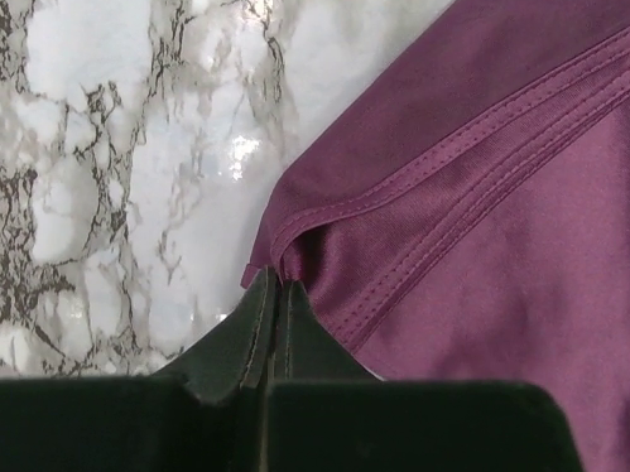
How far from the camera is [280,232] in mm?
147

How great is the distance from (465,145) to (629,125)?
6.6 centimetres

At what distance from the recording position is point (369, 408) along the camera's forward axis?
3.2cm

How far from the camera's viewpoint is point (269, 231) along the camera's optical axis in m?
0.155

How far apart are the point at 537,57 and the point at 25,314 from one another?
7.79 inches

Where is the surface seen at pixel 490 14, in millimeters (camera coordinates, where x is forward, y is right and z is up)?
(160, 57, 72)

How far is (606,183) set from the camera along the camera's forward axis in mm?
175

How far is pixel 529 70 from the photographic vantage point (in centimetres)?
15.3

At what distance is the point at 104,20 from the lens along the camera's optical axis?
16.1cm

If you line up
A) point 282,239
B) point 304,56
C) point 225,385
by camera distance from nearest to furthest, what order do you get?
point 225,385
point 282,239
point 304,56

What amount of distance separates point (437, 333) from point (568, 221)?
0.062 m

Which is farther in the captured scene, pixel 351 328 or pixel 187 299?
pixel 187 299

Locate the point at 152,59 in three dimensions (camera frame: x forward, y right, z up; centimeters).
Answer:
(16.5, -5.5, 6.0)

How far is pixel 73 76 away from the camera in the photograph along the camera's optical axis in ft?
0.539

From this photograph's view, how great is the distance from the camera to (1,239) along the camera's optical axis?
174 mm

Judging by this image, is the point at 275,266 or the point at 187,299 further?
the point at 187,299

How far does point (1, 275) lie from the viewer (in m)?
0.177

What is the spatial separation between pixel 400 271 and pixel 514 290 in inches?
1.96

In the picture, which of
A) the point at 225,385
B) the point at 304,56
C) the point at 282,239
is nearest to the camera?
the point at 225,385

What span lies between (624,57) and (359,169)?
87 mm

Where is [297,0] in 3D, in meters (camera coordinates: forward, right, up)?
(0.164, -0.006, 0.079)

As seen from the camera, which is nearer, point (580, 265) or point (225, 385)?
point (225, 385)

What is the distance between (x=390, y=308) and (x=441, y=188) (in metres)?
0.045
